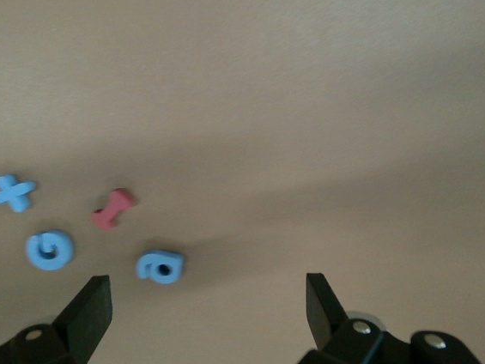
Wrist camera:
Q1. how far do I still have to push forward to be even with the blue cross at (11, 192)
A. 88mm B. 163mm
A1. A. 88mm

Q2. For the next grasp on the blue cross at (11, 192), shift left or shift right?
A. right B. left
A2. B. left

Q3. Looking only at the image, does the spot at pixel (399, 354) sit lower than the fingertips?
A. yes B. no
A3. A. yes

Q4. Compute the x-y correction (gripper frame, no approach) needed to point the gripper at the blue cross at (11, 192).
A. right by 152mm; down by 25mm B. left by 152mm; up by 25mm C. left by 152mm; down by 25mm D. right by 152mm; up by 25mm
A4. B. left by 152mm; up by 25mm

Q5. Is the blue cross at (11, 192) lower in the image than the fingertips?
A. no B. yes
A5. A. no

